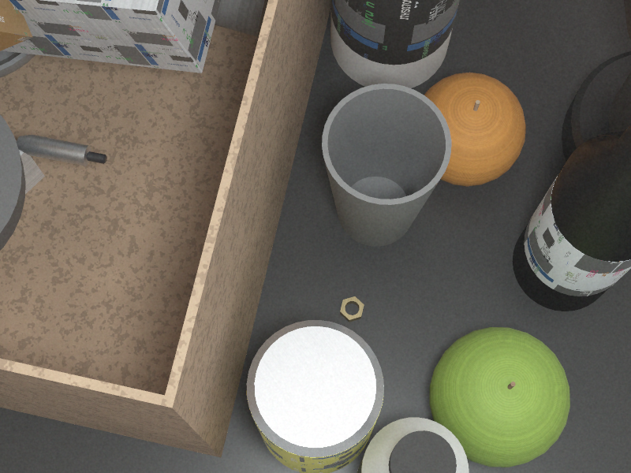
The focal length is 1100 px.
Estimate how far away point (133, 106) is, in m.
0.692
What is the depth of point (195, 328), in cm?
43.7
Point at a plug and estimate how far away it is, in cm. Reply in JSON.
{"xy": [58, 150], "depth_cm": 62.3}
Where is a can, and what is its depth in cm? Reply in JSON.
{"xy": [315, 395], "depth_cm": 52.2}
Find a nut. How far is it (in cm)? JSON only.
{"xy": [352, 301], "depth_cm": 65.4}
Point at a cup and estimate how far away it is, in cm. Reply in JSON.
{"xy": [383, 159], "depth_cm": 65.4}
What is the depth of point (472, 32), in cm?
70.9
